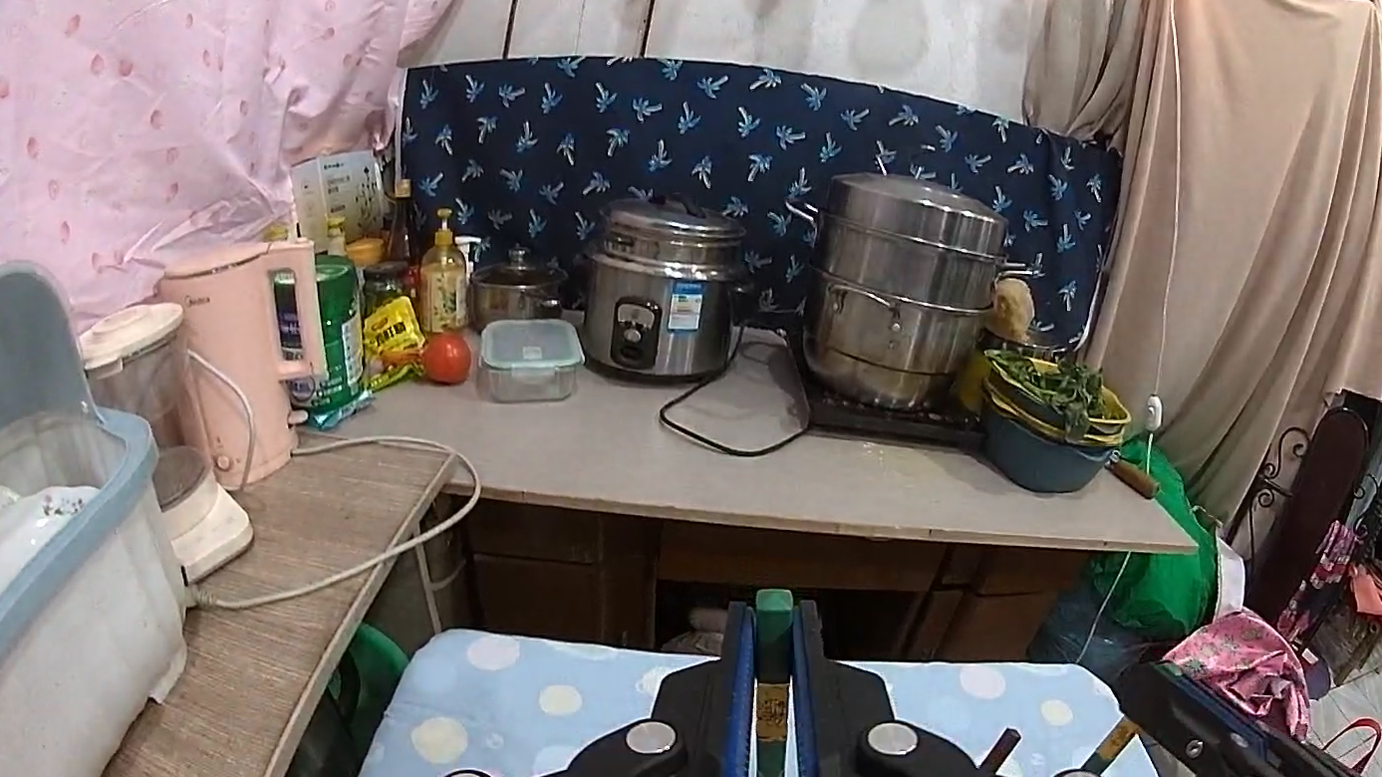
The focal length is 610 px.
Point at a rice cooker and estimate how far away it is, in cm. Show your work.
Pixel: (661, 291)
Opposite edges: (587, 284), (733, 300)
Size in the image = √((733 − 587)² + (300 − 284)²) = 147 px
Physical size ≈ 22.5 cm
Distance from the camera = focal length × physical size / size in the image = 610 × 22.5 / 147 = 93.4 cm
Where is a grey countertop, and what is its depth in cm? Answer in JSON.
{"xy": [770, 460], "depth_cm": 79.8}
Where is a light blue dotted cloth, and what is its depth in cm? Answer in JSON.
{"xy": [531, 699], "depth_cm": 45.0}
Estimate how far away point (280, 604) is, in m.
0.38
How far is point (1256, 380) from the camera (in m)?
1.05
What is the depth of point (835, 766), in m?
0.08
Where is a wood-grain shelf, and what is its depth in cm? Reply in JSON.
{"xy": [272, 630], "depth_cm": 35.4}
